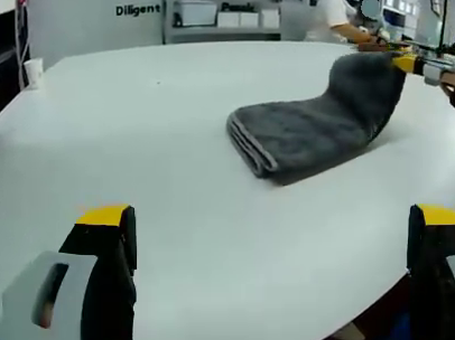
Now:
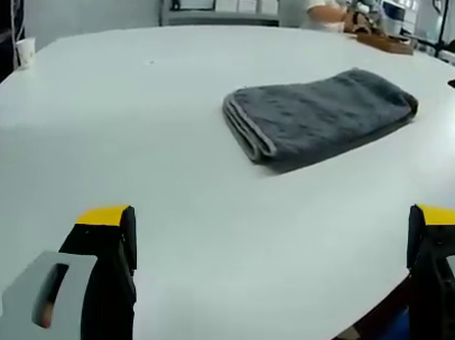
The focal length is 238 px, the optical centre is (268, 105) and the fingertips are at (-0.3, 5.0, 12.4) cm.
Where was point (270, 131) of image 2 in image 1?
[272, 147]
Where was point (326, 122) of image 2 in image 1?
[326, 136]
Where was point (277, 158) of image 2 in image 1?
[278, 172]
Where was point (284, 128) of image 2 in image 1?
[285, 143]
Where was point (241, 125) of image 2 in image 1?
[244, 142]
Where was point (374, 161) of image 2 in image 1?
[373, 171]
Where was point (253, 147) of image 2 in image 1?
[256, 162]
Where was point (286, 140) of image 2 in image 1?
[287, 155]
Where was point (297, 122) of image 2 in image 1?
[298, 137]
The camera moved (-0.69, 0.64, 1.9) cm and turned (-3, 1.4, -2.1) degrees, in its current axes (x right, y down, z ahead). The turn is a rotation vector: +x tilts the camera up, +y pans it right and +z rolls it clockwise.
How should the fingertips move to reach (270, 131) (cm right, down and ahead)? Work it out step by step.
Match in image 1: (272, 147)
Lens distortion: small
Corrected for the turn = (272, 147) rotated by (3, -1.4, 2.1) degrees = (265, 134)
Disparity in x = 265 - 270 = -5 px, too small to triangulate
Depth ≈ 28.3 cm
Right of the camera = (x - centre x) · depth / focal length = (270 - 268) · 28.3 / 238 = 0.2 cm
Down from the camera = (y - centre y) · depth / focal length = (131 - 105) · 28.3 / 238 = 3.1 cm
Offset = (right, down, depth) - fingertips = (0.2, 3.1, 28.3) - (-0.3, 5.0, 12.4) = (0.5, -1.9, 15.9) cm
Would the fingertips close on that exact spot? no
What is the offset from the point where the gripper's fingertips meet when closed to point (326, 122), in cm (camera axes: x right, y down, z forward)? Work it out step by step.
Match in image 1: (326, 136)
Lens distortion: small
Corrected for the turn = (326, 136) rotated by (3, -1.4, 2.1) degrees = (319, 125)
Disparity in x = 319 - 326 = -7 px, too small to triangulate
Depth ≈ 32.0 cm
Right of the camera ≈ 8.0 cm
Down from the camera ≈ 2.4 cm
Offset = (right, down, depth) - fingertips = (8.0, 2.4, 32.0) - (-0.3, 5.0, 12.4) = (8.3, -2.6, 19.6) cm
Would the fingertips close on that exact spot? no
